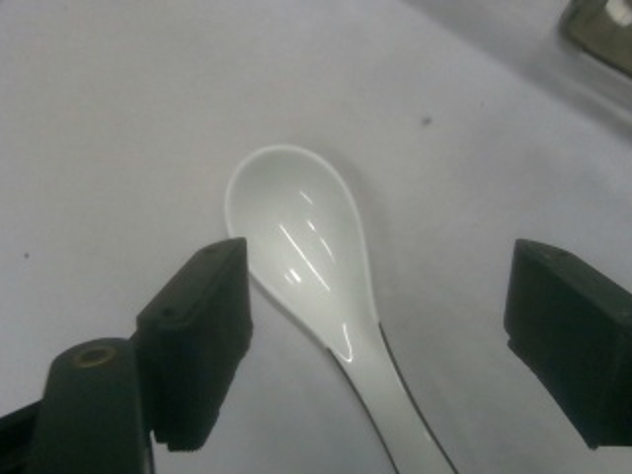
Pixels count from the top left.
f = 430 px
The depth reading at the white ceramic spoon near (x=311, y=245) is 15.2 cm.
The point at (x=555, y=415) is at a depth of 13.2 cm.
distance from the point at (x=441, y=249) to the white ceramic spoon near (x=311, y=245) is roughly 4.6 cm
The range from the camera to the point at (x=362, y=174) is 16.0 cm.
